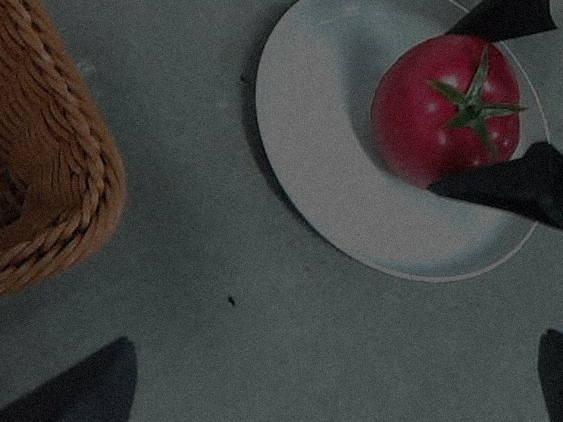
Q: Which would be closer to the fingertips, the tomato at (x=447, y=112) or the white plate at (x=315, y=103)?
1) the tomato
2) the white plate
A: 1
